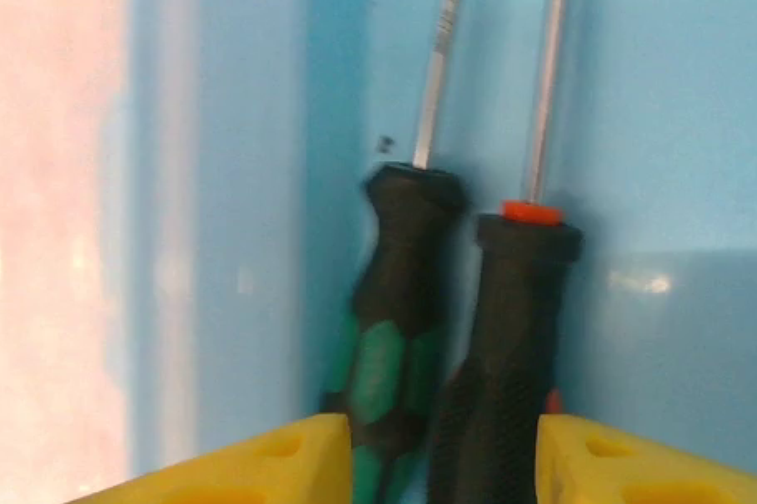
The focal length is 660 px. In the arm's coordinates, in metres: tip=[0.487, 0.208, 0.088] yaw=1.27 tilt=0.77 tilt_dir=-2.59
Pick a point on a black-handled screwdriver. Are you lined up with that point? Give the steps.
Black-handled screwdriver: pixel (498, 360)
Going straight down, the gripper lands at: (624, 358)
Gap right in the picture ≈ -0.018 m
Gap up in the picture ≈ 0.003 m
Picture right, in the arm's axes = (cos(yaw), sin(yaw)) = (cos(1.27), sin(1.27)) = (0.296, 0.955)
Picture up, in the arm's axes = (-sin(yaw), cos(yaw)) = (-0.955, 0.296)
Move = gap right · picture right + gap up · picture up = -0.018 · (0.296, 0.955) + 0.003 · (-0.955, 0.296) = (-0.008, -0.016) m
New position = tip + move = (0.487, 0.208) + (-0.008, -0.016) = (0.479, 0.192) m
Length of the move = √((-0.008)² + (-0.016)²) = 0.018 m
Lined up (within 0.02 m)? 0.018 < 0.02, so yes
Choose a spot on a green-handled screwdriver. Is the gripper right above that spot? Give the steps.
Green-handled screwdriver: pixel (390, 343)
Going straight down, the gripper lands at: (624, 358)
Gap right in the picture ≈ -0.049 m
Gap up in the picture ≈ 0.003 m
Picture right, in the arm's axes = (cos(yaw), sin(yaw)) = (cos(1.27), sin(1.27)) = (0.296, 0.955)
Picture up, in the arm's axes = (-sin(yaw), cos(yaw)) = (-0.955, 0.296)
Move = gap right · picture right + gap up · picture up = -0.049 · (0.296, 0.955) + 0.003 · (-0.955, 0.296) = (-0.017, -0.046) m
New position = tip + move = (0.487, 0.208) + (-0.017, -0.046) = (0.470, 0.162) m
Length of the move = √((-0.017)² + (-0.046)²) = 0.049 m
Lined up (within 0.02 m)? 0.049 ≥ 0.02, so no
